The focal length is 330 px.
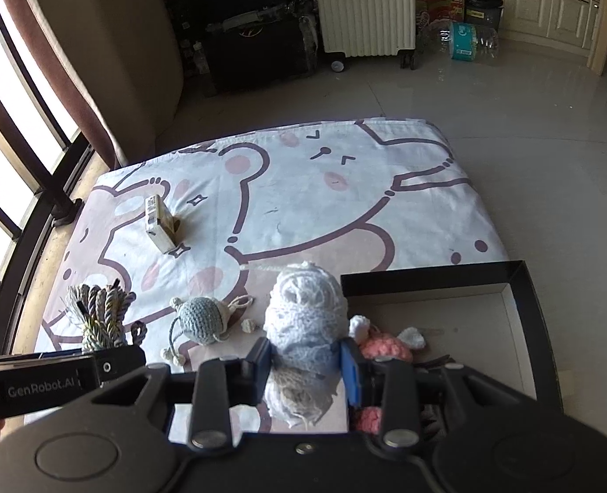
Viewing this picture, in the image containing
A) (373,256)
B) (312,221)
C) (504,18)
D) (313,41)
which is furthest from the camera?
(504,18)

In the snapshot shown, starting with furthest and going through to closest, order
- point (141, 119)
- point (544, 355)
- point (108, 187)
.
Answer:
point (141, 119) → point (108, 187) → point (544, 355)

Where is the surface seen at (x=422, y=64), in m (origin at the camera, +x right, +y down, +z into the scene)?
(0.460, -0.722, 1.081)

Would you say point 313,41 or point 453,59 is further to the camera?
point 453,59

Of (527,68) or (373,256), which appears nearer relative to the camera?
(373,256)

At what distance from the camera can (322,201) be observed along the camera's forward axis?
0.46 m

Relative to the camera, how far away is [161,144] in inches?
37.57

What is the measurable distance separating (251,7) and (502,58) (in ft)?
3.64

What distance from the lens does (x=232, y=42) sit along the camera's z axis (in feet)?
3.10

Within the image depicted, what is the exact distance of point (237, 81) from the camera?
1.05 metres

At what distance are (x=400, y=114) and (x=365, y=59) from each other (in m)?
0.45

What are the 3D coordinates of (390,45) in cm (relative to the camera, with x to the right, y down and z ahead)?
(31.2, -74.2, 100.6)

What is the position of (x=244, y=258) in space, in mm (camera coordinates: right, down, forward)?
(-75, 15, 417)

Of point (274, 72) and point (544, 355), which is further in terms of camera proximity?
point (274, 72)

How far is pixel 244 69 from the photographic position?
102.0cm

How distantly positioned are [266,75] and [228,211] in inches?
31.42

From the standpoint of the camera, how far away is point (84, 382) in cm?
11.1

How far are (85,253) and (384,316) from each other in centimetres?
50.3

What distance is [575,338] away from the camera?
1.396 feet

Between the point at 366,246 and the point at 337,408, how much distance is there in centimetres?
19.8

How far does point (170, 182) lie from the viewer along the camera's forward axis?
21.53 inches

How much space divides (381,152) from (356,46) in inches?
30.74

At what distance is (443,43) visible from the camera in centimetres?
109.3
